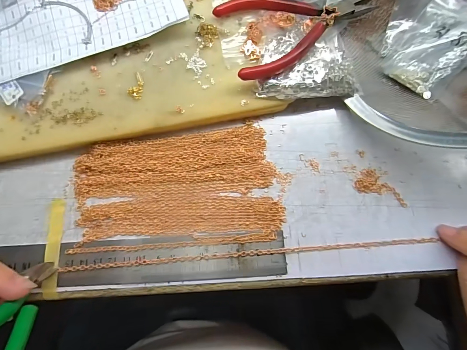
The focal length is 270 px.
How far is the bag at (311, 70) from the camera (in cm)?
20.3
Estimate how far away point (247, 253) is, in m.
0.187
